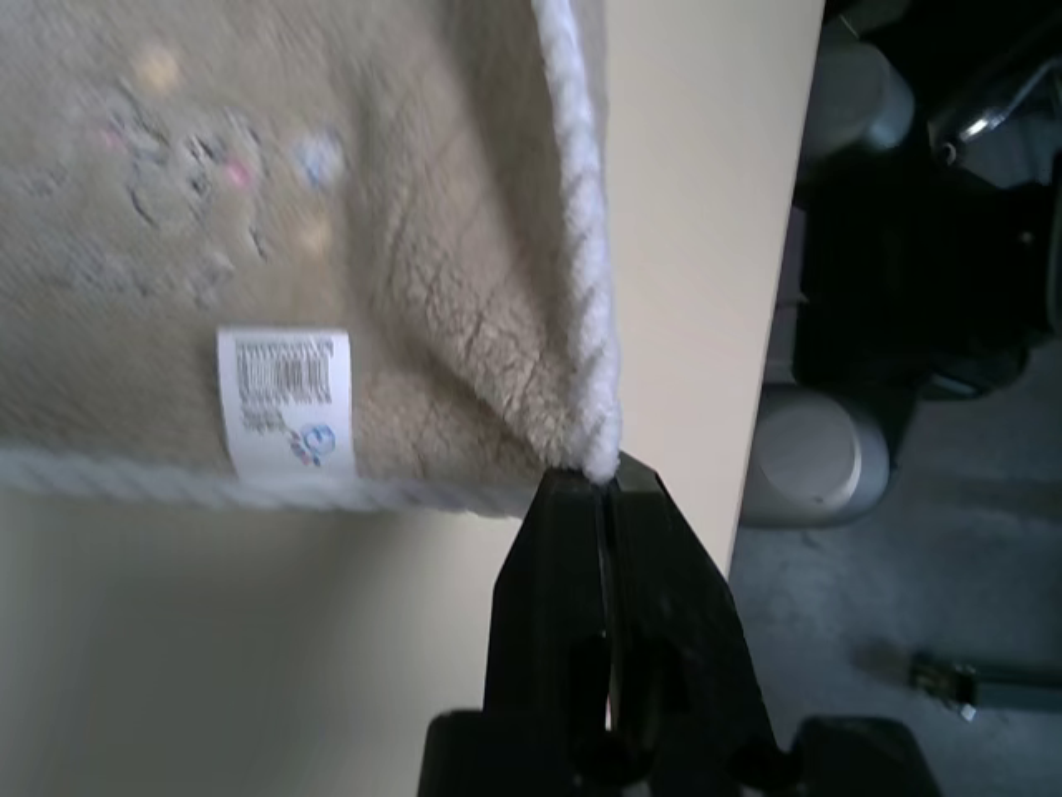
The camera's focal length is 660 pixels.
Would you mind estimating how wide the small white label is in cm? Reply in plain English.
The small white label has a width of 3.0 centimeters.

